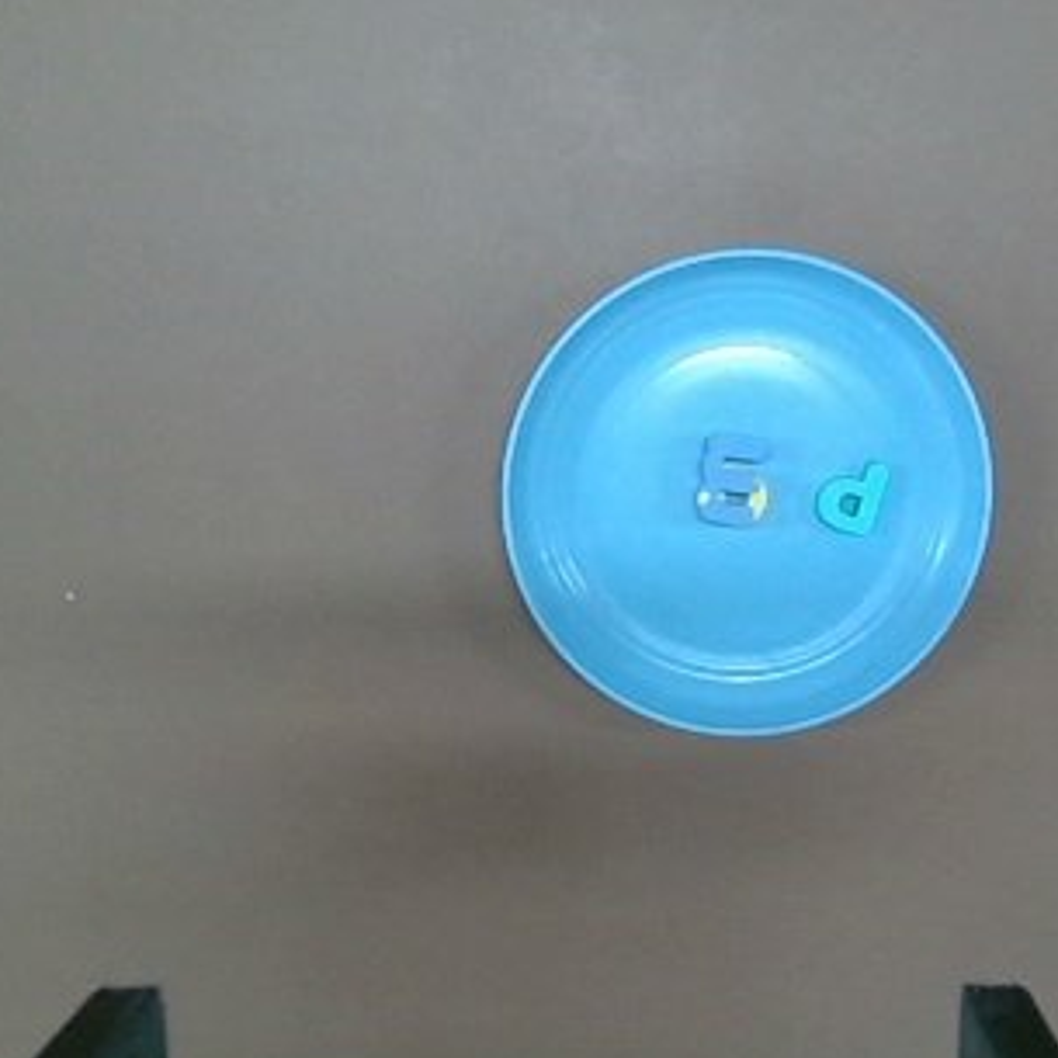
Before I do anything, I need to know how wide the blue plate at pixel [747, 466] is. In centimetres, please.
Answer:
19.6
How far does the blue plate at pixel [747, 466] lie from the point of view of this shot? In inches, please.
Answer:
21.9
